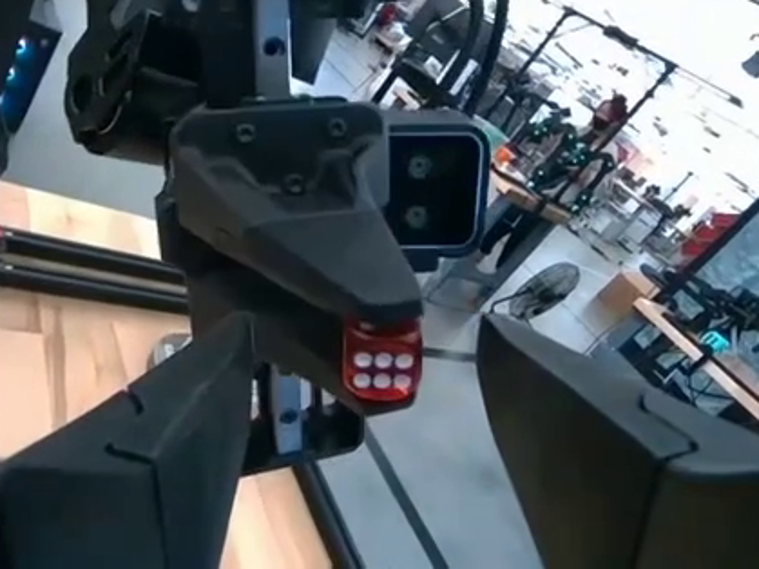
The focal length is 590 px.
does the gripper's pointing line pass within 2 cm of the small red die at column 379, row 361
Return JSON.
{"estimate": true}
